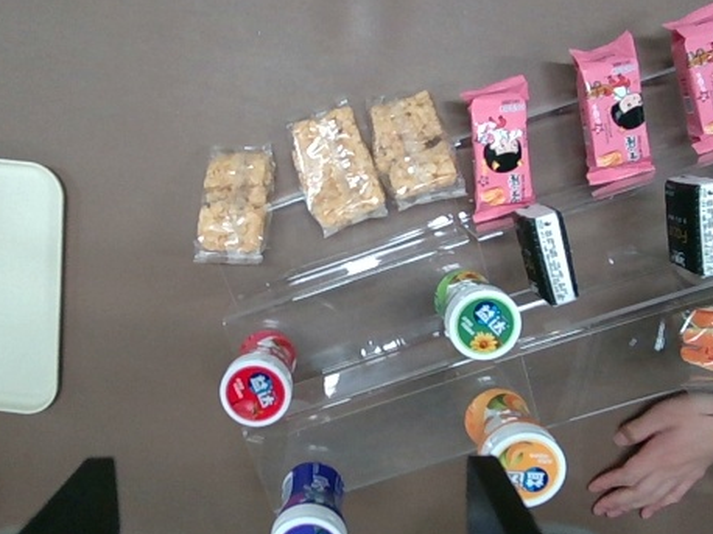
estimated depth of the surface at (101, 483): 12.8 centimeters
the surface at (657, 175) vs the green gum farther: the surface at (657, 175)
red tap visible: false
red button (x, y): can't see any red button
